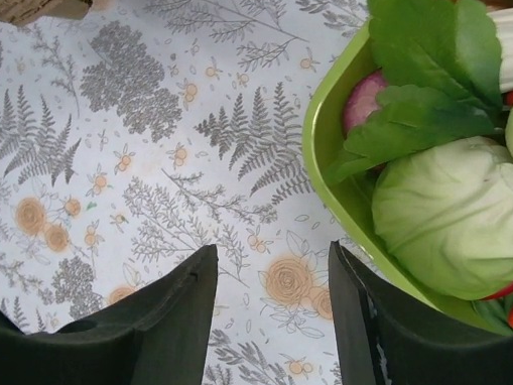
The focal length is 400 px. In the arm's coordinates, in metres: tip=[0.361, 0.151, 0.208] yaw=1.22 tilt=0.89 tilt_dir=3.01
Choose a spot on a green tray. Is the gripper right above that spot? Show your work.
Green tray: pixel (347, 199)
Where the gripper would land: (337, 223)
Offset right in the image: about 0.016 m
Offset up in the image: about 0.021 m
Image right, in the arm's axes = (cos(yaw), sin(yaw)) = (cos(1.22), sin(1.22)) = (0.344, 0.939)
Image up, in the arm's axes = (-sin(yaw), cos(yaw)) = (-0.939, 0.344)
Move = offset right * image right + offset up * image up = 0.016 * (0.344, 0.939) + 0.021 * (-0.939, 0.344) = (-0.014, 0.022) m
Goal = tip + move = (0.361, 0.151) + (-0.014, 0.022) = (0.347, 0.173) m
Distance to move = sqrt((-0.014)^2 + 0.022^2) = 0.026 m
Lined up (within 0.02 m)? 0.026 >= 0.02, so no
